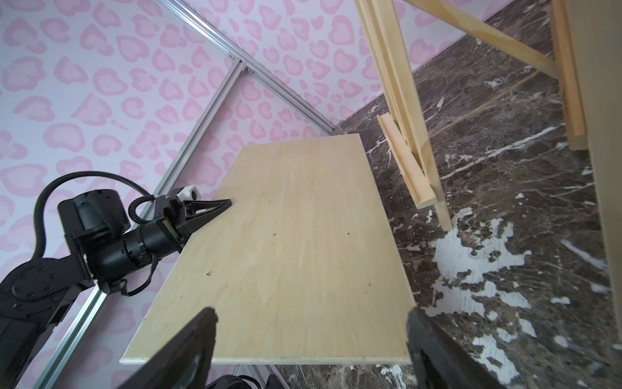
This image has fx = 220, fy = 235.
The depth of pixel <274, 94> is 81 centimetres.
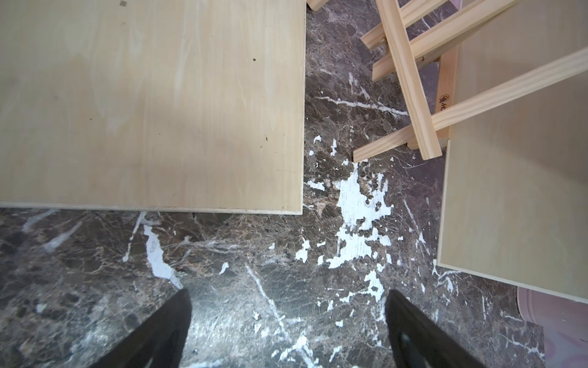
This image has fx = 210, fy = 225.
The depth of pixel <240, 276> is 19 centimetres.
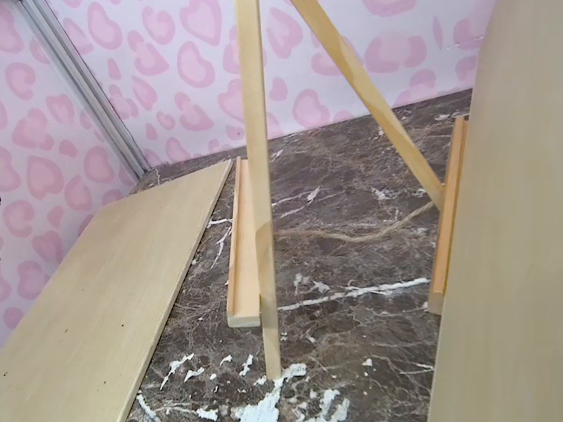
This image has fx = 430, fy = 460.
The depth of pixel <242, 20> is 23 centimetres.
